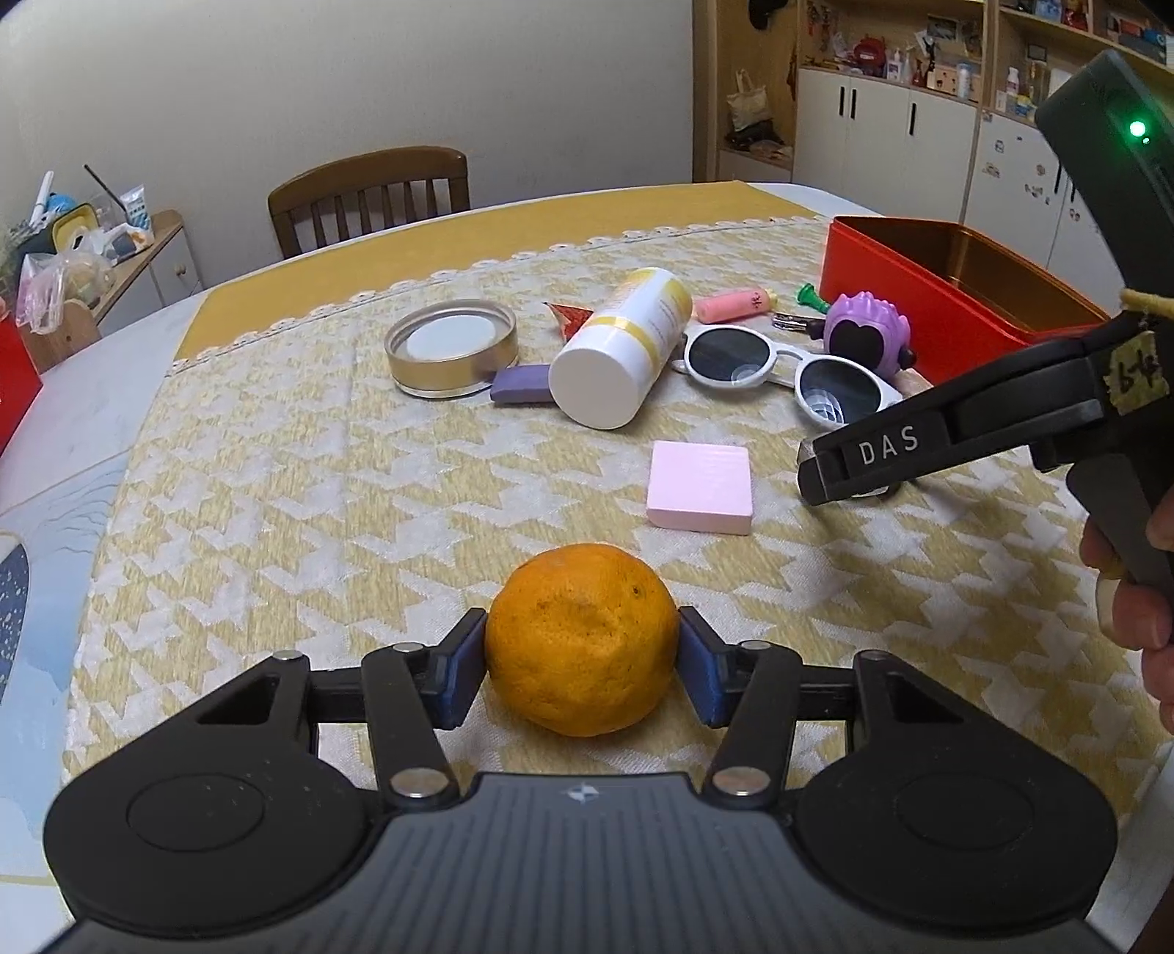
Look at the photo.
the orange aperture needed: 5 centimeters.
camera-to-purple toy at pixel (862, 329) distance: 26 centimeters.
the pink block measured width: 4 centimeters.
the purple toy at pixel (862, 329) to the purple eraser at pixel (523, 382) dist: 18 centimeters.
